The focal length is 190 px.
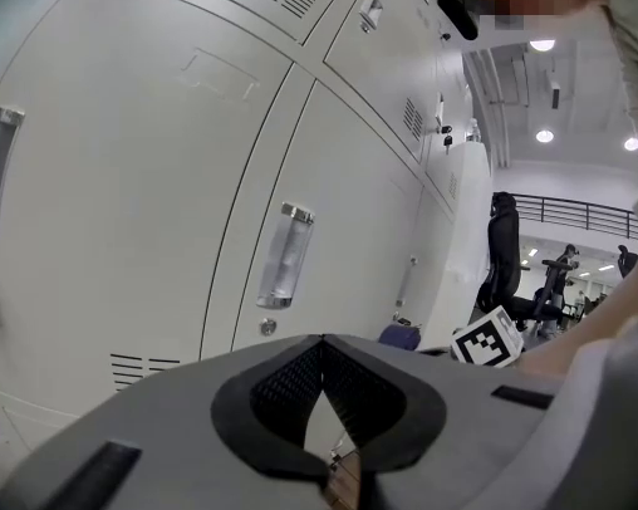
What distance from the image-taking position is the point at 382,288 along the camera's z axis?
32.2 centimetres

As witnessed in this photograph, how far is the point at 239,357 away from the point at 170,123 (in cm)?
16.6

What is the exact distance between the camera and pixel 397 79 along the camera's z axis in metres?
0.24

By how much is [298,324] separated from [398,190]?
25.8 centimetres

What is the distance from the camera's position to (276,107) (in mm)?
148

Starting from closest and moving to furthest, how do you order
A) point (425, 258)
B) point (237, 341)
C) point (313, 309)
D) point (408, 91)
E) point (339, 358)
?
point (339, 358)
point (237, 341)
point (313, 309)
point (408, 91)
point (425, 258)

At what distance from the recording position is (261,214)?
16.9cm

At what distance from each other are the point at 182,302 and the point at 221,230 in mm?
71

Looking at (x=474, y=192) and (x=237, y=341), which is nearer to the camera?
(x=237, y=341)

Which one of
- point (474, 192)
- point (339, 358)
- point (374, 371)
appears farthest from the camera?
point (474, 192)

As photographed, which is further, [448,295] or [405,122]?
[448,295]

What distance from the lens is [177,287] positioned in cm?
13.7

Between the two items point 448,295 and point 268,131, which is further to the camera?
point 448,295

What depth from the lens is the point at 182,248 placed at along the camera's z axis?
13.4cm

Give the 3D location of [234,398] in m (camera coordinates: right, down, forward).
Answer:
(-0.026, 0.046, 0.050)

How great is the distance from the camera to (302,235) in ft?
0.66

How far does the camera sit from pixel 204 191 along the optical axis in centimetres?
13.4

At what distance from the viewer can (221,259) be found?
15.6 centimetres

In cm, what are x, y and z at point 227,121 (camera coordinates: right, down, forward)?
(-7.7, -11.1, 12.8)

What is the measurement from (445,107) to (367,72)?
14.64 inches

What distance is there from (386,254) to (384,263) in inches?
0.59

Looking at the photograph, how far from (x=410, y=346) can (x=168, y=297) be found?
0.32m

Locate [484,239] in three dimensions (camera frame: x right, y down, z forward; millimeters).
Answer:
(792, -60, 736)
